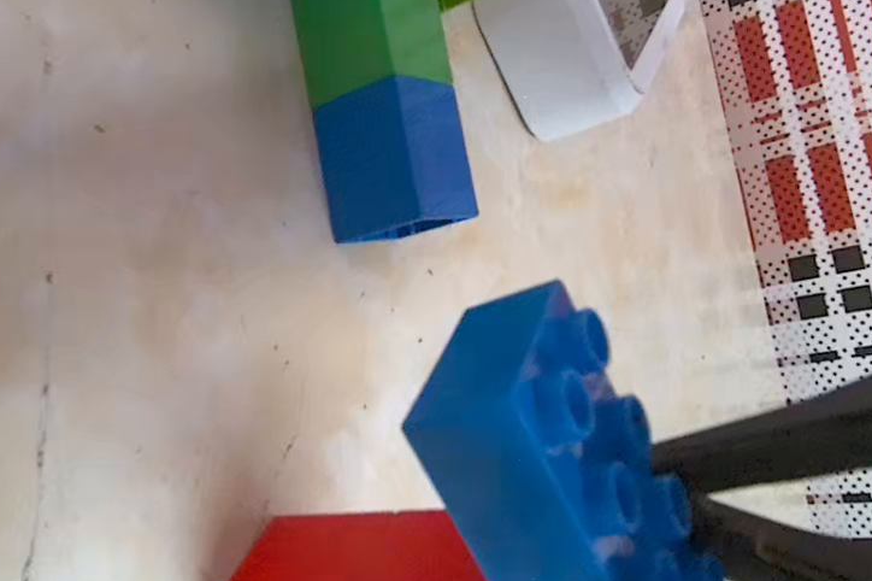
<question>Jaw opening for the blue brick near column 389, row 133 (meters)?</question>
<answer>Around 0.042 meters, I'd say.</answer>
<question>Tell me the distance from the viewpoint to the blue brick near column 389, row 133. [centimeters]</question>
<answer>It's about 22.4 centimeters away.</answer>
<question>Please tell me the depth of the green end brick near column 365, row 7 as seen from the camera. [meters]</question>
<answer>The depth is 0.227 meters.</answer>
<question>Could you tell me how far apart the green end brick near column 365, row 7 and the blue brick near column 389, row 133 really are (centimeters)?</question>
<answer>3.4 centimeters or so.</answer>
